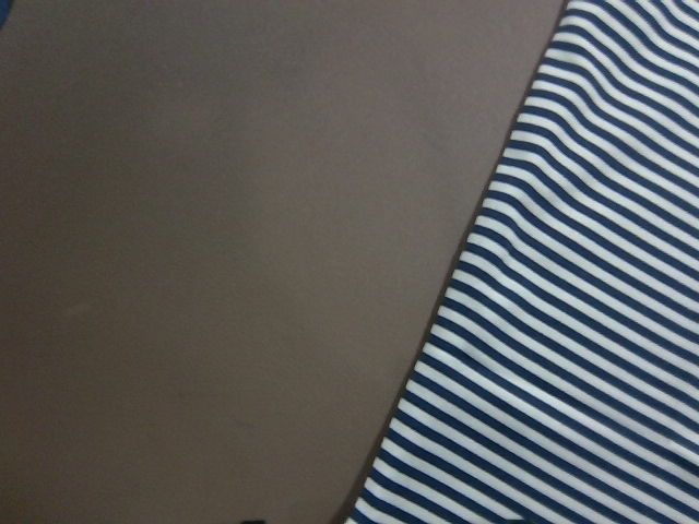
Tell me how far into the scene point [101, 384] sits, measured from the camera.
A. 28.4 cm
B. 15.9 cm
B.
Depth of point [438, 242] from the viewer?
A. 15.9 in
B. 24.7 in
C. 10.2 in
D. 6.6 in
D.
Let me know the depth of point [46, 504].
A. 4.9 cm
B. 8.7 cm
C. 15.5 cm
C.
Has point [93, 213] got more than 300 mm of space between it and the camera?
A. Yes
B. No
B.
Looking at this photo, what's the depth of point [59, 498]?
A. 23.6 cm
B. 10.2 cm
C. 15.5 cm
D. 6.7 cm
C.
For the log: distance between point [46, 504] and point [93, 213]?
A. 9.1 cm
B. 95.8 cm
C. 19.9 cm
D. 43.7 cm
A.
